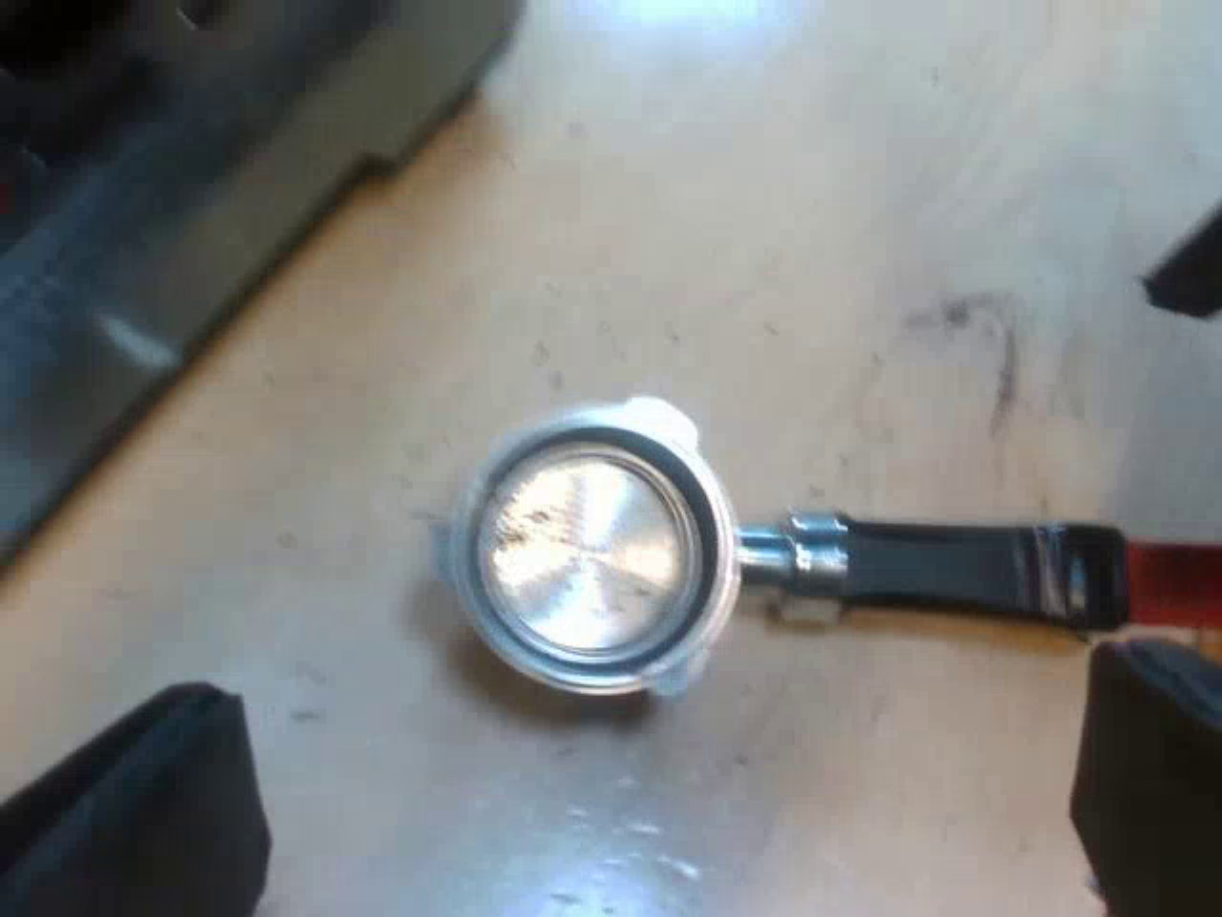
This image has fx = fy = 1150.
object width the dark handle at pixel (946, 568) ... 2.0 cm.
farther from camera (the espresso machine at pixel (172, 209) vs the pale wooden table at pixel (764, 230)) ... The pale wooden table.
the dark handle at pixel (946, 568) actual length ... 6.6 cm.
